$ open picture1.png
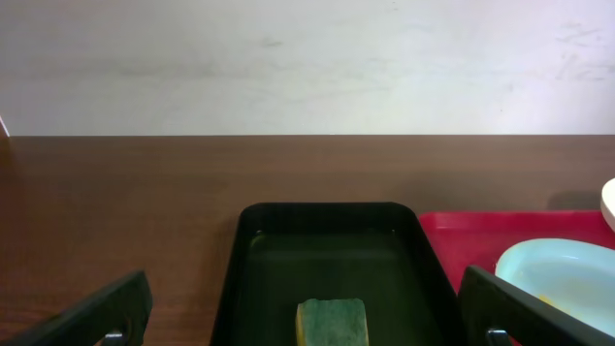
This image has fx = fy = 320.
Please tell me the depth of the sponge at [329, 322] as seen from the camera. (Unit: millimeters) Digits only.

238

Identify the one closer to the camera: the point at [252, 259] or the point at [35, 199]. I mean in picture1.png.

point at [252, 259]

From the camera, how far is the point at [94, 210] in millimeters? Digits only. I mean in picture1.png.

411

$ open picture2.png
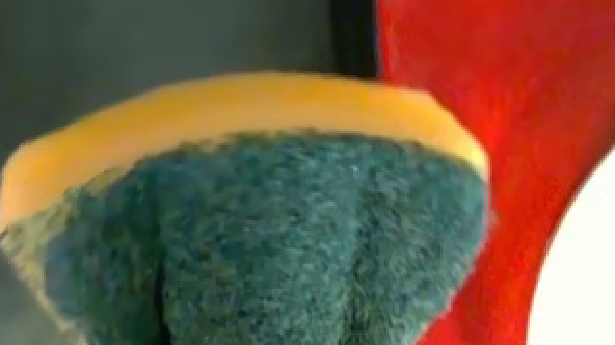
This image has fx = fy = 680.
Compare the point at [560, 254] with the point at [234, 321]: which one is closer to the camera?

point at [234, 321]

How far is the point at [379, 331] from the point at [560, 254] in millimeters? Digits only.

155

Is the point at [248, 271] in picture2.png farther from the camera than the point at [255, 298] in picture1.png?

No.

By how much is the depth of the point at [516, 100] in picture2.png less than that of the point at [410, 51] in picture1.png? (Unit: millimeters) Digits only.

352

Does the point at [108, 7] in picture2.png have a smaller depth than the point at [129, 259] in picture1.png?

Yes.

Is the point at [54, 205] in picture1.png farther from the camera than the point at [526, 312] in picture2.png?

Yes.

